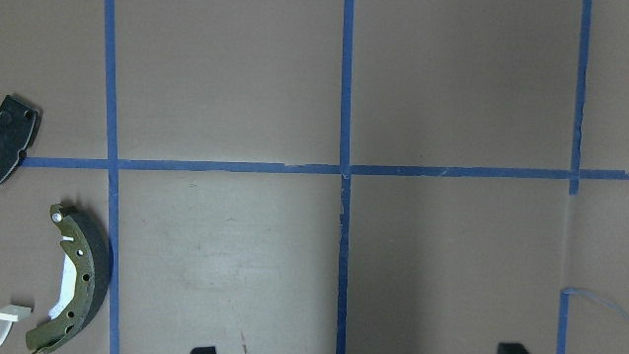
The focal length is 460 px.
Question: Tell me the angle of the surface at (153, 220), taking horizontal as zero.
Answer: 0°

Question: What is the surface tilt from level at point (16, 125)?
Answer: 3°

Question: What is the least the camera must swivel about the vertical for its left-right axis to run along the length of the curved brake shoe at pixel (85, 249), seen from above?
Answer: 76°

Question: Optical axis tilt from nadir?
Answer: 3°

